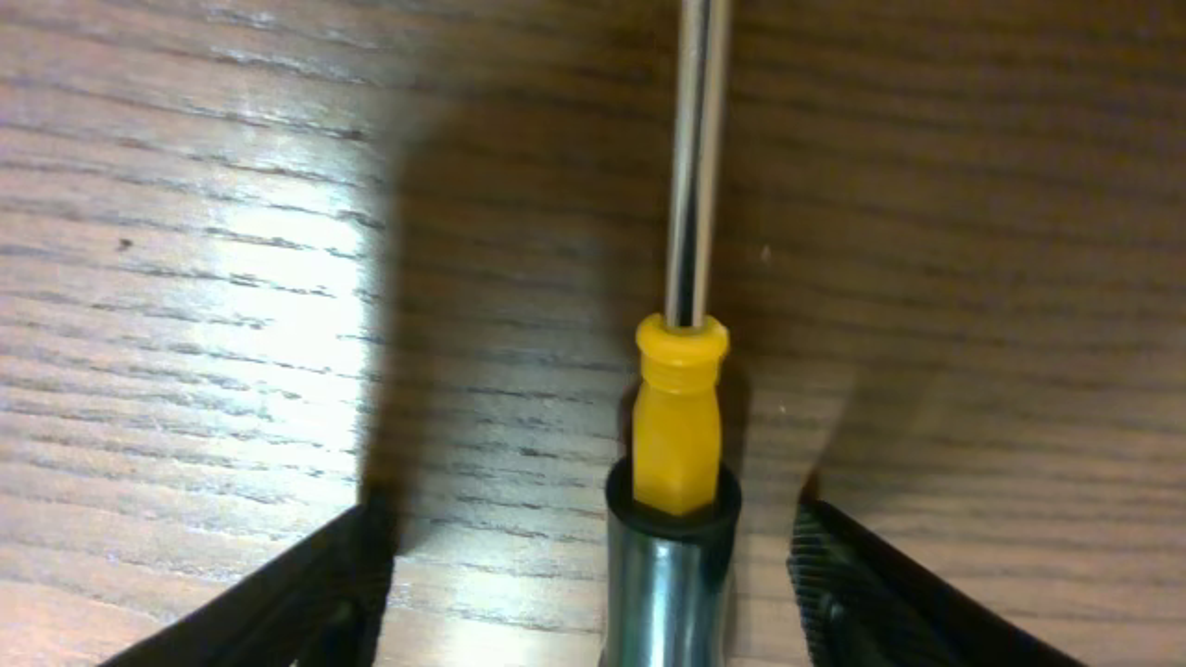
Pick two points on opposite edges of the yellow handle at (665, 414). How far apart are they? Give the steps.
Actual size ≈ 1.0 cm
Edge pixels: (634, 413), (719, 417)
Size in pixels = √((719 - 634)² + (417 - 413)²) = 85 px
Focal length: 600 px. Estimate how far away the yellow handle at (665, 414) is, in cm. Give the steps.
Distance = focal length × actual size / size in pixels = 600 × 1.0 / 85 = 7.1 cm
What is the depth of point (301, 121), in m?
0.067
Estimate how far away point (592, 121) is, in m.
0.067
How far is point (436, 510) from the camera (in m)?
0.095
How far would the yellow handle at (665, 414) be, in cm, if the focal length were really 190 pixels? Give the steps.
Distance = focal length × actual size / size in pixels = 190 × 1.0 / 85 = 2.2 cm
